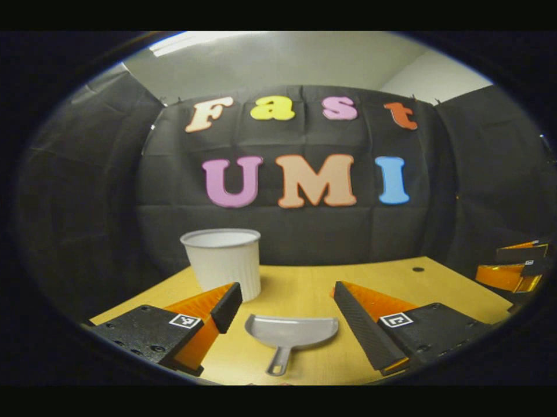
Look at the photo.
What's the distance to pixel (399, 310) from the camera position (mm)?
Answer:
Approximately 80 mm
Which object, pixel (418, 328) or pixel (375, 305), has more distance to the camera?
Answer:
Pixel (375, 305)
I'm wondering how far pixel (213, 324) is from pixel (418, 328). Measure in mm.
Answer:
Approximately 115 mm
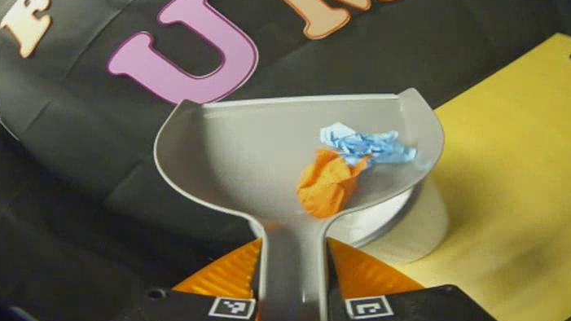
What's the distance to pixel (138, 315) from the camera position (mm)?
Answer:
Approximately 56 mm
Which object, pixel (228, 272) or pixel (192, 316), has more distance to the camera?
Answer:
Pixel (228, 272)
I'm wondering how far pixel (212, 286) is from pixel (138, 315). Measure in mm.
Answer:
Approximately 35 mm
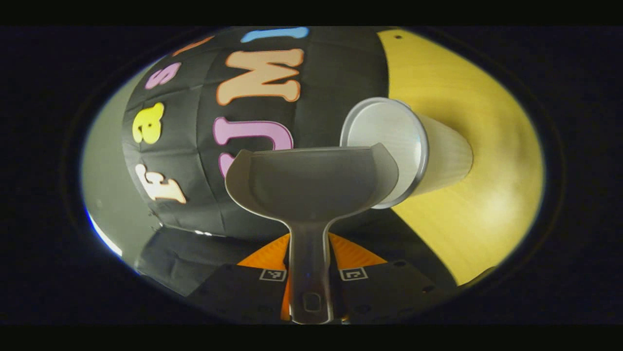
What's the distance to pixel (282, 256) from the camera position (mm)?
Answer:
Approximately 91 mm
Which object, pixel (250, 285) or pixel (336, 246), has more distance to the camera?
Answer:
Pixel (336, 246)
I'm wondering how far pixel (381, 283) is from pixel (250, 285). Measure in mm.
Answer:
Approximately 64 mm
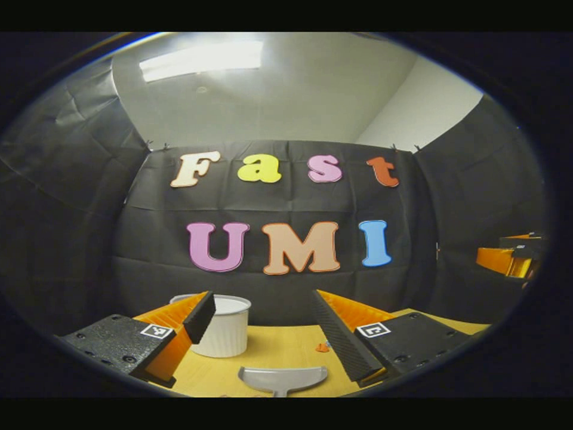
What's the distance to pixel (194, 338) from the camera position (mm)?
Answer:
Approximately 86 mm
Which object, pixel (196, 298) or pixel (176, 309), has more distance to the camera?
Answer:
Pixel (196, 298)
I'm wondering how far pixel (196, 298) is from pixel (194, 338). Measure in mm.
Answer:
Approximately 41 mm
